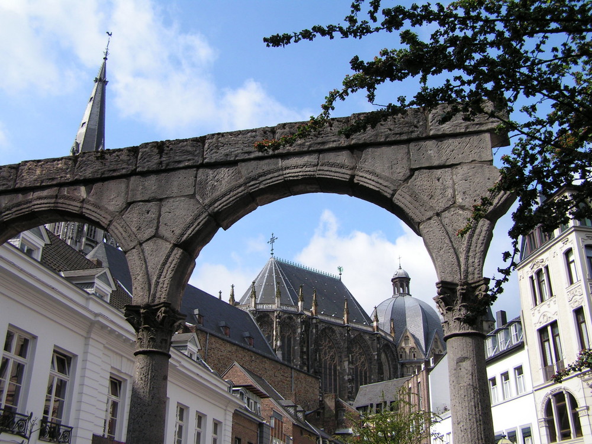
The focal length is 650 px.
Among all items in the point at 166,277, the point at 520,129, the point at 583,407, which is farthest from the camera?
the point at 583,407

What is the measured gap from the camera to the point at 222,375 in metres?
37.0

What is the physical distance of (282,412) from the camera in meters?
33.5

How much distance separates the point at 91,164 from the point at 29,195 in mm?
959

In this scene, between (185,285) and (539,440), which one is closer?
(185,285)

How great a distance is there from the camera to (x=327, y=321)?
2293 inches

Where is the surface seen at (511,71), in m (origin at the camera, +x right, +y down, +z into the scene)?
(1.99, -1.39, 5.96)

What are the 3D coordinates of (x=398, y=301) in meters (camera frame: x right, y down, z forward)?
(12.60, 9.83, 79.69)

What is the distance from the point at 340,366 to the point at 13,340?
154 feet

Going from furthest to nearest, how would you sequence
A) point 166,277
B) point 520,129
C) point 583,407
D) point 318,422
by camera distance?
point 318,422, point 583,407, point 166,277, point 520,129

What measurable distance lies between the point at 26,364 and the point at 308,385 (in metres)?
39.4

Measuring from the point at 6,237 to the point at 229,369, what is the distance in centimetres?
2960

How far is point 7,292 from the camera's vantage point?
482 inches

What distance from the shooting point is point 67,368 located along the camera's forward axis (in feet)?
45.7

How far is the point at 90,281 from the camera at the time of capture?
53.9ft

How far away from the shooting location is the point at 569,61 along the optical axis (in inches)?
255

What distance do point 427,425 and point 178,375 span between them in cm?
1533

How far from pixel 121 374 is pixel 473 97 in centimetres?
1218

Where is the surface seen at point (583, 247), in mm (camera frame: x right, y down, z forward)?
(8665, 776, 19469)

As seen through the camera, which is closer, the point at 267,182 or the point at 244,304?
the point at 267,182

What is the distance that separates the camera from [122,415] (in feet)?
50.4

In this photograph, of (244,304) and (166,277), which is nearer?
(166,277)

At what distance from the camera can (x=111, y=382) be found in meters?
15.4
